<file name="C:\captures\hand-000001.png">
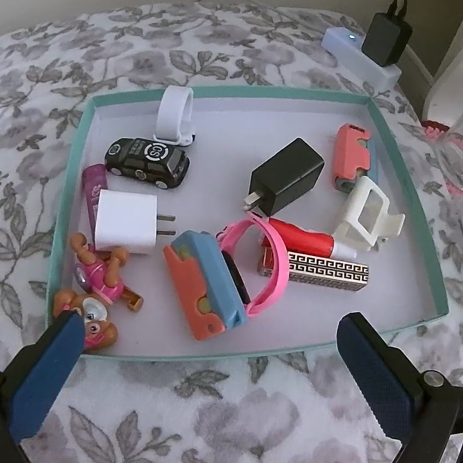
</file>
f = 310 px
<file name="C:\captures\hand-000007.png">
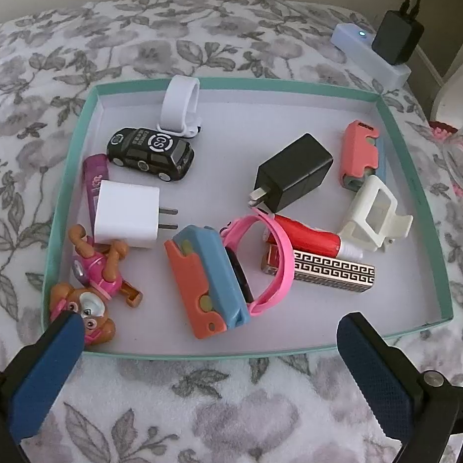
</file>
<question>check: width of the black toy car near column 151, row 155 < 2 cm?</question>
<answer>No.</answer>
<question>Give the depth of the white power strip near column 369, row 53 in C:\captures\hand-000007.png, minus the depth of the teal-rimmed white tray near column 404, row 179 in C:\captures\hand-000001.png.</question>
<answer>7.1 cm.</answer>
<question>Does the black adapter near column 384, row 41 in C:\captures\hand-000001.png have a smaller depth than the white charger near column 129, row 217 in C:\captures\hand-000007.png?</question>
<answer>No.</answer>
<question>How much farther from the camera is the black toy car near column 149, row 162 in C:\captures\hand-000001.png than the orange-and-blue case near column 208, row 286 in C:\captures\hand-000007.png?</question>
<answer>5.4 cm.</answer>
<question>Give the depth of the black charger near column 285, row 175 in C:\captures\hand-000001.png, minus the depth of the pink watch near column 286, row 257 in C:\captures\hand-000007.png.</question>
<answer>3.3 cm.</answer>
